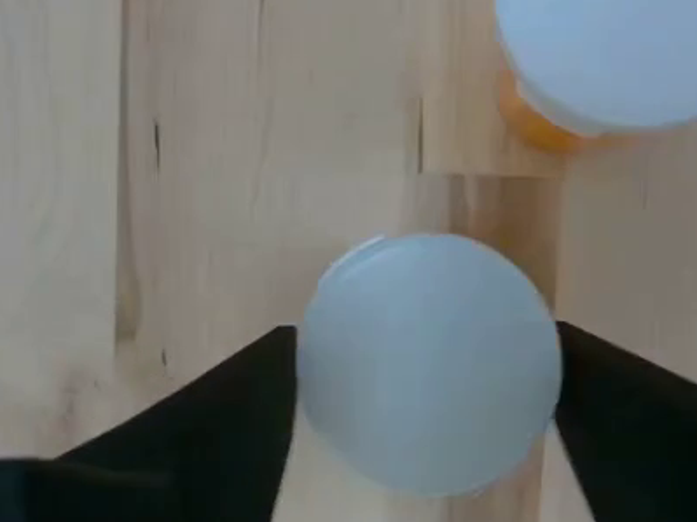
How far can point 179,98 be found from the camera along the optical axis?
168mm

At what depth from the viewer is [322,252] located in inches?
6.45

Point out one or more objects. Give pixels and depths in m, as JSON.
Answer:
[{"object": "medicine bottle", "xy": [430, 364], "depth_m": 0.092}]

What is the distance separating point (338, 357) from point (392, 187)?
75 millimetres

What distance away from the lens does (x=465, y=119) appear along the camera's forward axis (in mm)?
153

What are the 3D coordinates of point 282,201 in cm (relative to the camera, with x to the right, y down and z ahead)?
(-1.9, -1.7, 16.5)

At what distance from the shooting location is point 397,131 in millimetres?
157

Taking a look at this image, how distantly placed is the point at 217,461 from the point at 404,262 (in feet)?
0.136

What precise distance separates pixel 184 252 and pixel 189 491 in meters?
0.120

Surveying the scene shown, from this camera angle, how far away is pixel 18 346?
186 millimetres

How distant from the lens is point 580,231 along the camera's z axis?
14.9 centimetres

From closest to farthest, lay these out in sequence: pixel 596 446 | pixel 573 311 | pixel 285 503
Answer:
1. pixel 596 446
2. pixel 573 311
3. pixel 285 503

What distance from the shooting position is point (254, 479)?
80mm

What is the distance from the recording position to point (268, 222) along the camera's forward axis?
0.166m

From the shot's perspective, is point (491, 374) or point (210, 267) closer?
point (491, 374)

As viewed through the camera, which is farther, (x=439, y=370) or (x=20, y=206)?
(x=20, y=206)

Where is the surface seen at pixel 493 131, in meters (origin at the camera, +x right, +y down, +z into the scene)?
(0.039, -0.035, 0.152)

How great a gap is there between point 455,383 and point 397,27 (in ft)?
0.345
